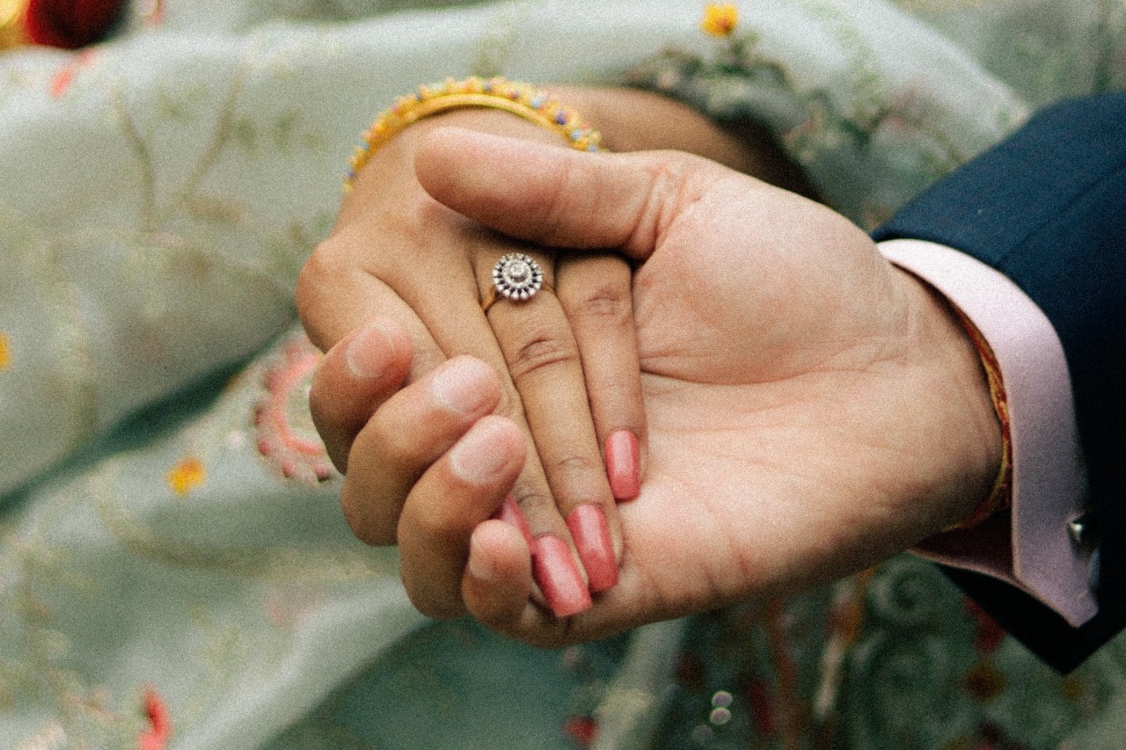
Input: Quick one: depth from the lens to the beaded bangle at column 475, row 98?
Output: The beaded bangle at column 475, row 98 sits about 31 centimetres away.
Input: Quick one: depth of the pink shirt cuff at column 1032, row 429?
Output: The pink shirt cuff at column 1032, row 429 sits about 28 centimetres away.
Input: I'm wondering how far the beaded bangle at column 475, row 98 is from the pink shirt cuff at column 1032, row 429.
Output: 16 centimetres or so.
